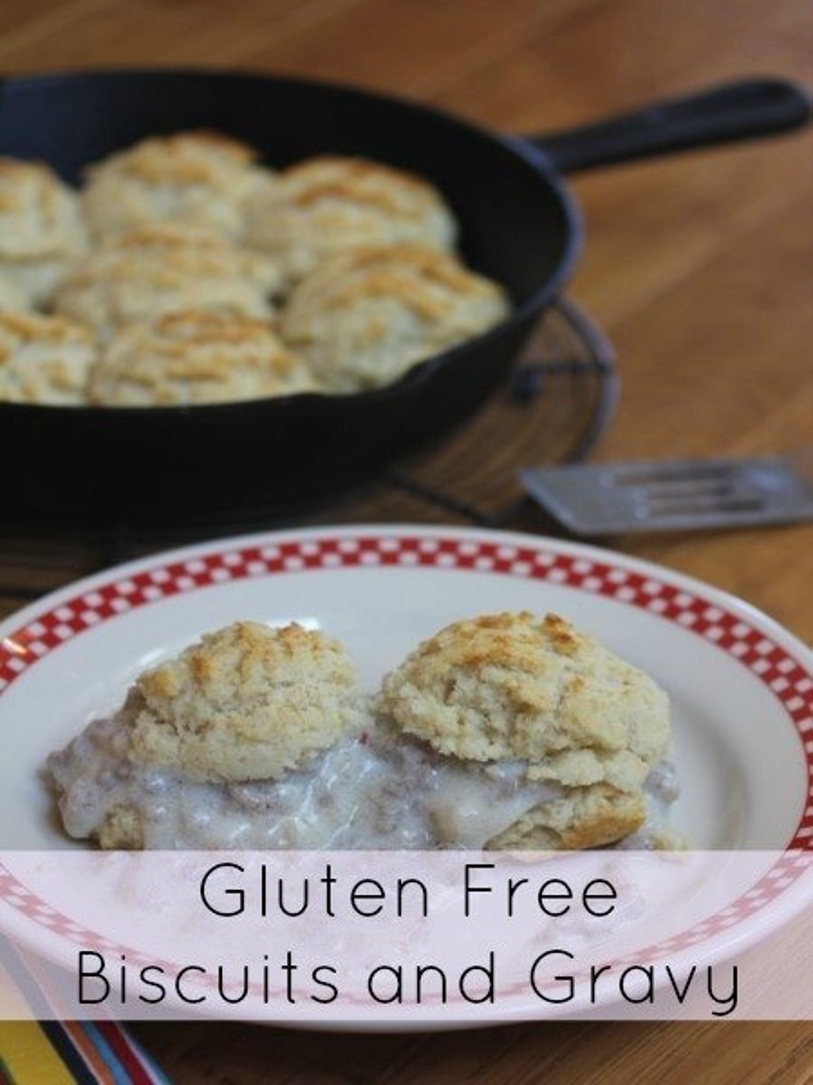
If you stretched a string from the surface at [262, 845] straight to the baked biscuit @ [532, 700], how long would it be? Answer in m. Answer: 0.077 m
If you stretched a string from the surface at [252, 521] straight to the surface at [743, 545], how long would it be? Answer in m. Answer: 0.165 m
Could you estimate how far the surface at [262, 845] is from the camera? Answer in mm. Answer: 732 mm
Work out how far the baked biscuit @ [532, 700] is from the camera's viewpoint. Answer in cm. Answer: 73.5 cm
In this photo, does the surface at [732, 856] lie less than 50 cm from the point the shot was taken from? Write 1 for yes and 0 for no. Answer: 0
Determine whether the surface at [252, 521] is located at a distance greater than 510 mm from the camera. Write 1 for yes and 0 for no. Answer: 1
